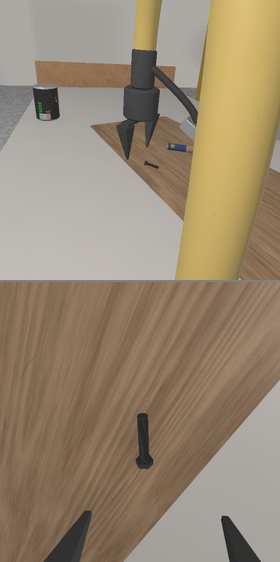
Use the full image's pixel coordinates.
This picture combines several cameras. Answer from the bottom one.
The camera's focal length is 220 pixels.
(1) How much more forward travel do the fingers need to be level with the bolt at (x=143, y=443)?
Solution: 0.020 metres.
